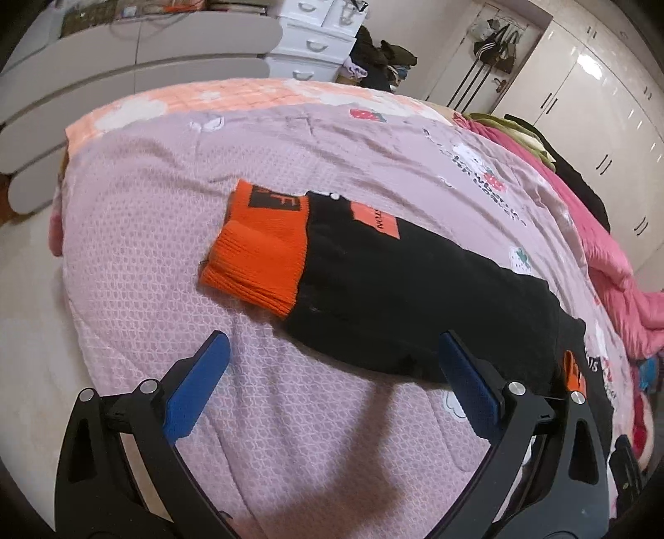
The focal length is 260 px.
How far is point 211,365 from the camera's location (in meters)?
0.090

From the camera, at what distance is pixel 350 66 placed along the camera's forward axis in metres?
1.131

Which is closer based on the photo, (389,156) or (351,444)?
(351,444)

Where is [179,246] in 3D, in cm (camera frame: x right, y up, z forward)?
(-8.2, 1.0, 12.1)

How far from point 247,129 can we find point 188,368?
20.8cm

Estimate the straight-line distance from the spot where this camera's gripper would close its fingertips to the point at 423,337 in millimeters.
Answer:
55

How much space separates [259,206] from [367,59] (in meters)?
1.650

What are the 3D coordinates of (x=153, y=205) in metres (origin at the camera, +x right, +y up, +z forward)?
(-0.106, 0.035, 0.123)

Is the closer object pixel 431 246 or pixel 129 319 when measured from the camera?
pixel 129 319

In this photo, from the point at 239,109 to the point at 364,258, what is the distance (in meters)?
0.239

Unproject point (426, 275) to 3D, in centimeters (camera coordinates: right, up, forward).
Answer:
(6.7, -0.8, 17.2)

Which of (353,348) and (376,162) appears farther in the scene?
(376,162)

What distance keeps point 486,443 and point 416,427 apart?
0.062 m

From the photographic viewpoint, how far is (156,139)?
143 mm

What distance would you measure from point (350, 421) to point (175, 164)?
186 mm

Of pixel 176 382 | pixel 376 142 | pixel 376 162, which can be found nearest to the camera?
pixel 176 382

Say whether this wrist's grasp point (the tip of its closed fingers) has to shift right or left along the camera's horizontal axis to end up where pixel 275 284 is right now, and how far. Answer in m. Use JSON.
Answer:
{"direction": "left", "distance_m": 0.027}

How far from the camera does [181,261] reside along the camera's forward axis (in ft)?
0.385

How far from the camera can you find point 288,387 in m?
0.106

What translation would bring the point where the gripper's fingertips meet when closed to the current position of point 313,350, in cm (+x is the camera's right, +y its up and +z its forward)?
(-0.8, -0.7, -1.0)

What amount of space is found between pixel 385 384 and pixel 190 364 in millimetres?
94

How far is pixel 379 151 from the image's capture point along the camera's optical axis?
27.4 cm

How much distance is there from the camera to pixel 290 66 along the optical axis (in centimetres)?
97.3

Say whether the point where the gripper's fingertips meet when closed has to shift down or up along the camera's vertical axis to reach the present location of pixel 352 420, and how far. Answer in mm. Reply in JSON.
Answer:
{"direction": "down", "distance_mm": 40}

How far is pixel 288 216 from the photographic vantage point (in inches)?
5.87

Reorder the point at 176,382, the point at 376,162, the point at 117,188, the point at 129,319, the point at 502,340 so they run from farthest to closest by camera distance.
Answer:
the point at 376,162 → the point at 502,340 → the point at 117,188 → the point at 129,319 → the point at 176,382

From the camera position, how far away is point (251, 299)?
11.8 cm
